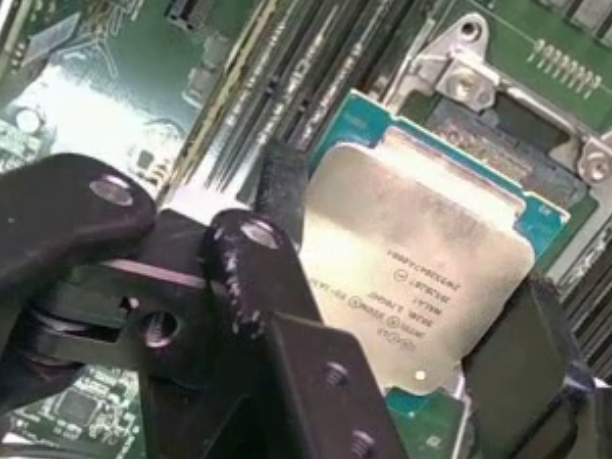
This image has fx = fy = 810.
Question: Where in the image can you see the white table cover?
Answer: not in the image

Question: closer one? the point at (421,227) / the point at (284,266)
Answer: the point at (284,266)

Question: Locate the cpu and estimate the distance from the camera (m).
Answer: (413,262), 0.142 m

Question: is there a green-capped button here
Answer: no

